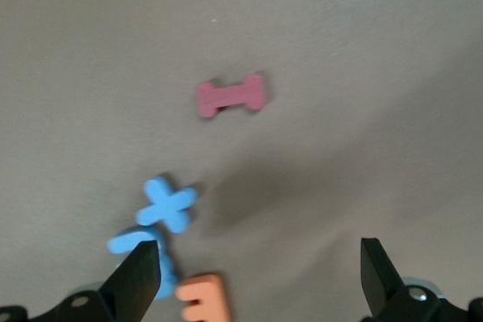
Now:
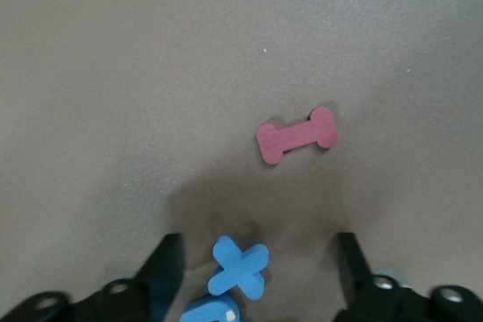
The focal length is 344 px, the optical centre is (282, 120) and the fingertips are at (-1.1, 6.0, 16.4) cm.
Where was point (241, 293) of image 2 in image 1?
[166, 226]
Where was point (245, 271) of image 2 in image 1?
[173, 207]
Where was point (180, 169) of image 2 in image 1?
[126, 113]
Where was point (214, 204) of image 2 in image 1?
[153, 146]
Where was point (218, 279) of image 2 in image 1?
[148, 212]
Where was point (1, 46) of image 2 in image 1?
out of view
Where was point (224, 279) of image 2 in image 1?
[152, 212]
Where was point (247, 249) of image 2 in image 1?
[178, 189]
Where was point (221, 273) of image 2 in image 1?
[151, 207]
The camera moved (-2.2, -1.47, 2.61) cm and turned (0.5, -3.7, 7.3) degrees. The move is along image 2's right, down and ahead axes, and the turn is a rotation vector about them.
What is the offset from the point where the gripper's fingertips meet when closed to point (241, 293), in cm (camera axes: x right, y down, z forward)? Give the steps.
Same point in image 1: (166, 226)
Lens distortion: small
With the camera's turn undone = (166, 226) rotated by (-0.5, 3.7, -7.3) degrees = (204, 240)
Disparity in y = 240 - 293 = -53 px
Pixels from centre = 240 - 120 = 120 px
Depth = (focal length × move down - pixels from centre × move ahead) / disparity = (344 × (-1.47) - 120 × 2.61) / (-53) = (-505.68 - 313.2) / (-53) = -818.88 / (-53) = 15.5 cm
Right of the camera = (x - centre x) × depth / focal length = (241 - 282) × 15.5 / 344 = -1.8 cm
Down from the camera = (y - centre y) × depth / focal length = (293 - 120) × 15.5 / 344 = 7.8 cm
From the fingertips = (right, down, depth) - fingertips = (-1.8, 7.8, 15.5) - (-1.1, 6.0, 16.4) = (-0.7, 1.8, -0.9) cm
Is that point where the fingertips would close? maybe
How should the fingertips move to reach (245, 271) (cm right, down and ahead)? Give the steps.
Same point in image 1: (173, 207)
Lens distortion: small
With the camera's turn undone = (173, 207) rotated by (-0.5, 3.7, -7.3) degrees = (209, 220)
Disparity in y = 220 - 271 = -51 px
Pixels from centre = 220 - 120 = 100 px
Depth = (focal length × move down - pixels from centre × move ahead) / disparity = (344 × (-1.47) - 100 × 2.61) / (-51) = (-505.68 - 261) / (-51) = -766.68 / (-51) = 15.0 cm
Right of the camera = (x - centre x) × depth / focal length = (245 - 282) × 15.0 / 344 = -1.6 cm
Down from the camera = (y - centre y) × depth / focal length = (271 - 120) × 15.0 / 344 = 6.6 cm
From the fingertips = (right, down, depth) - fingertips = (-1.6, 6.6, 15.0) - (-1.1, 6.0, 16.4) = (-0.5, 0.6, -1.4) cm
Is that point where the fingertips would close? yes
